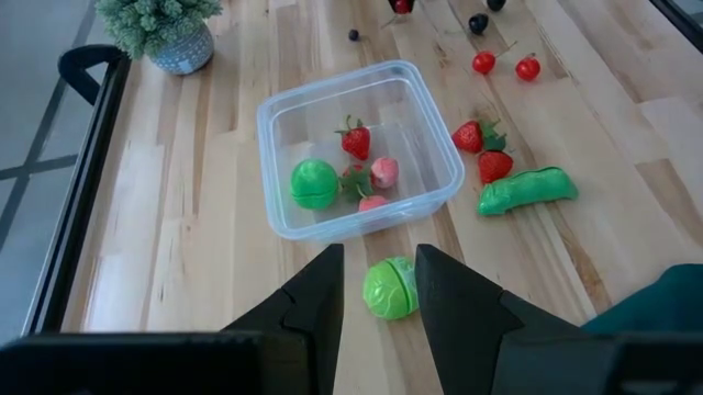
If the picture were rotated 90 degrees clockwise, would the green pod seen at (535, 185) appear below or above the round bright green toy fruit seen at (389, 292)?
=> below
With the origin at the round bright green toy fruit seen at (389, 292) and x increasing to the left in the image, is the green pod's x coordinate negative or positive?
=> negative
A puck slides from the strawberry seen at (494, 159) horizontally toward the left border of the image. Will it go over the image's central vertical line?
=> yes
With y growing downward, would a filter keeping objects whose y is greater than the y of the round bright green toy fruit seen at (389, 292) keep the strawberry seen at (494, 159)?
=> no
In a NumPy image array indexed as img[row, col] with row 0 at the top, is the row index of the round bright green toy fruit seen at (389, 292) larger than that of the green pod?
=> yes
